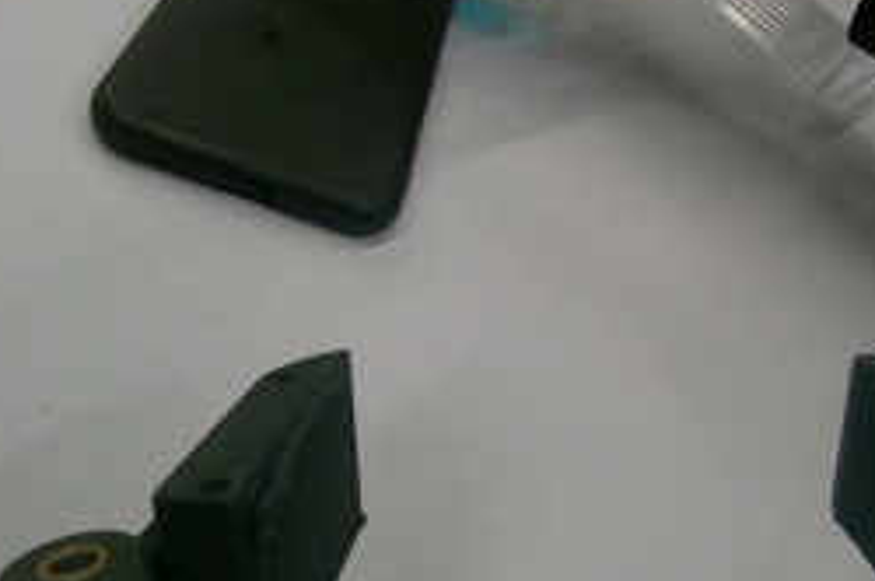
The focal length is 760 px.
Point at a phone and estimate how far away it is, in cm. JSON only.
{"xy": [260, 96], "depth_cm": 20.1}
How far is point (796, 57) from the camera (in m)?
0.37
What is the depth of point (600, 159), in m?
0.27
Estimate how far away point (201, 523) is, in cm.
6.5
